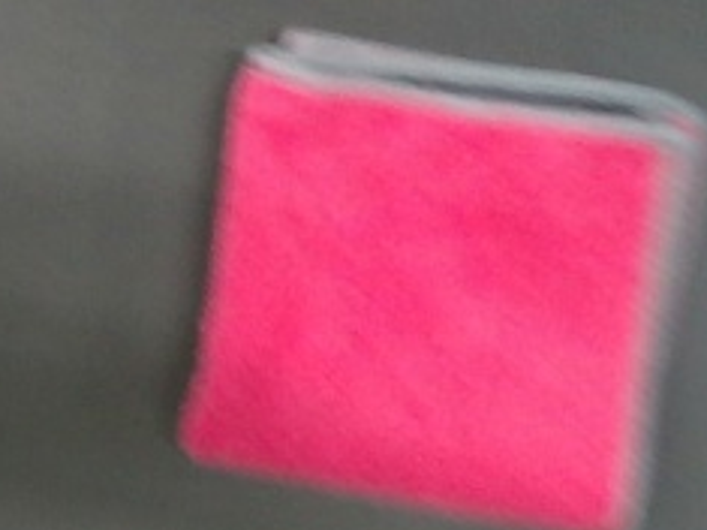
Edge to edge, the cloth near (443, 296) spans 13 cm.
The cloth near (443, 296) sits 31 cm from the camera.
